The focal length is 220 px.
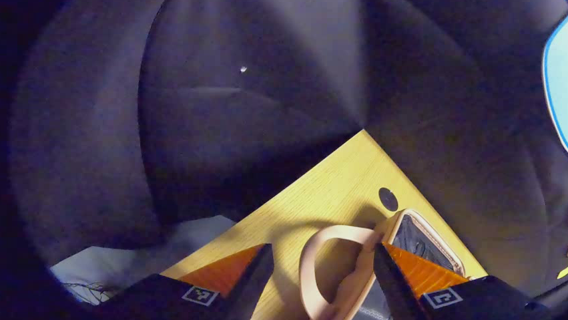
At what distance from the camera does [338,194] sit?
327 millimetres

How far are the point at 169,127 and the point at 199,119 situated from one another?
0.220 feet

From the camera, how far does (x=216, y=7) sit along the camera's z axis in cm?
23.0

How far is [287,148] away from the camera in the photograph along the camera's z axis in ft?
1.857

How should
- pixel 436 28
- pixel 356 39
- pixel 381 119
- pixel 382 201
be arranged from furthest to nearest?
1. pixel 381 119
2. pixel 382 201
3. pixel 356 39
4. pixel 436 28

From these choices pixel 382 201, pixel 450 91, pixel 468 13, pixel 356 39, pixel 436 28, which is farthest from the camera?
pixel 382 201

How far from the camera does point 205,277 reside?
0.327 feet

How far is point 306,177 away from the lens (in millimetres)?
320

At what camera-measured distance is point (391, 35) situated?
0.913 ft

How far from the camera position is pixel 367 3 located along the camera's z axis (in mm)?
257

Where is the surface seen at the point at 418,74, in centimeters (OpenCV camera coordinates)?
(22.5, -17.0, 29.3)

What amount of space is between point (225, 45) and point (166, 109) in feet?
0.557

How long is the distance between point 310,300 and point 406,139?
407mm

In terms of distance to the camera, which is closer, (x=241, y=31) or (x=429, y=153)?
(x=241, y=31)

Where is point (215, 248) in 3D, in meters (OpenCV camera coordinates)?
(-0.075, 0.101, 0.196)

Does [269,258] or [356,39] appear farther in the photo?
[356,39]

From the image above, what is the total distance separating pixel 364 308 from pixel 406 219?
0.558ft

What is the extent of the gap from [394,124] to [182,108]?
1.442ft

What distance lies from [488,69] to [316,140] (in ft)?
1.431

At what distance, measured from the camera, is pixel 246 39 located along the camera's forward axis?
306mm

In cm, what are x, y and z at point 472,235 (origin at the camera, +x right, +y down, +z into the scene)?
(48.6, 24.7, 37.8)

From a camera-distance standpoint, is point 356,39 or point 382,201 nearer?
point 356,39

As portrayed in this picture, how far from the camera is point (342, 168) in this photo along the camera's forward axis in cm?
37.4
